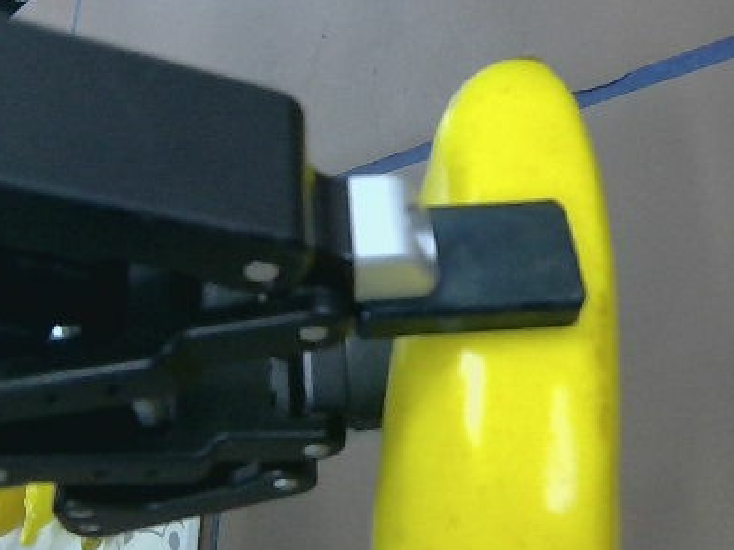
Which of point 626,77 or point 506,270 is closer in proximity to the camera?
point 506,270

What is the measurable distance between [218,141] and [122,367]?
41mm

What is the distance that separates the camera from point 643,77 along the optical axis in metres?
0.375

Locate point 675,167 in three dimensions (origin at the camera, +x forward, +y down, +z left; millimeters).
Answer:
(354, -45, -129)

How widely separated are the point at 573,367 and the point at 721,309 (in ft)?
0.706

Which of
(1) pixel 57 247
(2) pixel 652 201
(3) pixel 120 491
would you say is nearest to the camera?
(1) pixel 57 247

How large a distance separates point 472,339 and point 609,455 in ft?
0.094

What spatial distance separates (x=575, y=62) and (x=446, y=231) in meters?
0.295

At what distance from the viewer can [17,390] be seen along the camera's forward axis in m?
0.136

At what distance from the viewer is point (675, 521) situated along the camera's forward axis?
0.328 m

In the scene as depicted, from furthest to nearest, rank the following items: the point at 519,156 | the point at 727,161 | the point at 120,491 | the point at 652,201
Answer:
the point at 652,201 > the point at 727,161 > the point at 120,491 > the point at 519,156

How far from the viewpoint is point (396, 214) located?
13.1 centimetres

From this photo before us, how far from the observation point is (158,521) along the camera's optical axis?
0.628ft

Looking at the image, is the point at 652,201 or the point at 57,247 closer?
the point at 57,247

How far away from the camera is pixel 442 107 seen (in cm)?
47.6

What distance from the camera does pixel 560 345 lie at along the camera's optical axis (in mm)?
141

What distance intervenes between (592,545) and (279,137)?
0.078 m

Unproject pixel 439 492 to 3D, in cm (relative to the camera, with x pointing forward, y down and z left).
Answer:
(14.0, 3.5, -1.2)

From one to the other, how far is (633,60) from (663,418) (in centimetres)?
15.9

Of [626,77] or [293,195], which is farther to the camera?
[626,77]

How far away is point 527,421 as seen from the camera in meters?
0.138

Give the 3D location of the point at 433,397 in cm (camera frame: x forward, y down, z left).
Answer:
(14.5, 2.0, -1.1)

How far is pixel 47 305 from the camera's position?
0.131 m
